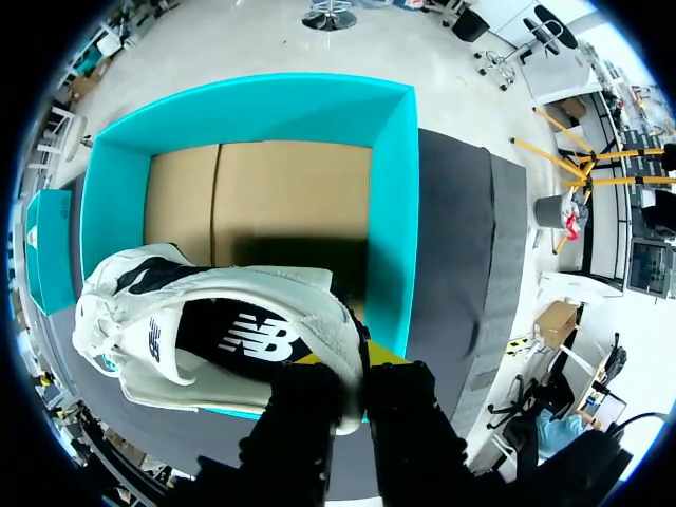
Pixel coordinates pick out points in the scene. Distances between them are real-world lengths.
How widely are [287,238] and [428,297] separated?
21.2cm

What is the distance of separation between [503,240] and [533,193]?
4.762ft

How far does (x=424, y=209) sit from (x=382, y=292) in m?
0.145

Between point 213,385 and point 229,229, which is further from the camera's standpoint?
point 229,229

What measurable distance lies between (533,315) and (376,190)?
1.862 meters

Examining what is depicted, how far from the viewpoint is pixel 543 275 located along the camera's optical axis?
1.260 metres

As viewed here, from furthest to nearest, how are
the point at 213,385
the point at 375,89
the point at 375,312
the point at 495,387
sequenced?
1. the point at 495,387
2. the point at 375,312
3. the point at 375,89
4. the point at 213,385

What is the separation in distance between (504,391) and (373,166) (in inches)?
86.62

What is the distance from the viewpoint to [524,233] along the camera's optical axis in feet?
1.071

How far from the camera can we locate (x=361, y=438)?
337 mm

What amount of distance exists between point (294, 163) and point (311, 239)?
0.100m

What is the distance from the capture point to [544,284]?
128.1 cm

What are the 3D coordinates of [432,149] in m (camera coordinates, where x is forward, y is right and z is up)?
(0.279, 0.112, 0.160)

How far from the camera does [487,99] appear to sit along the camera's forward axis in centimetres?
105.7

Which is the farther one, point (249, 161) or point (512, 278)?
point (512, 278)

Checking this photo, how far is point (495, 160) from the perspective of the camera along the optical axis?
0.983 feet

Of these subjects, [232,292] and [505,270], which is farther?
[505,270]

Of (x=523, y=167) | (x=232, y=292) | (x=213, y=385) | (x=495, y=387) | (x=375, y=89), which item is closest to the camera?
(x=232, y=292)

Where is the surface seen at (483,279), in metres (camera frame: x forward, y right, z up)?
(0.322, 0.212, -0.032)

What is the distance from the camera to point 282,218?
10.29 inches

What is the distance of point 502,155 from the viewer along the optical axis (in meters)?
1.121

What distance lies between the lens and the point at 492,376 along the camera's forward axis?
36.7 centimetres

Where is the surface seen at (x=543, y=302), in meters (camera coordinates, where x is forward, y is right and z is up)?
(1.325, 1.567, -0.355)
